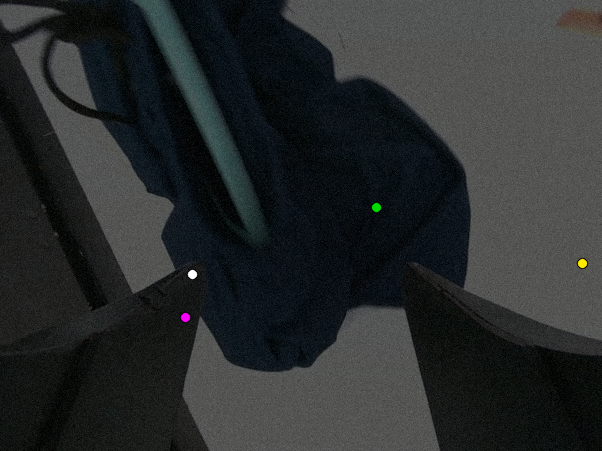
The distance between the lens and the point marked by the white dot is 135 mm.
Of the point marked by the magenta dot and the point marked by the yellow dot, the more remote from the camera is the point marked by the yellow dot.
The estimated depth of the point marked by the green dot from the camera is 324 mm.
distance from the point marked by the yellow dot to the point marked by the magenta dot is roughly 374 mm
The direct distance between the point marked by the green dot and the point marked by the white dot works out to 219 mm.
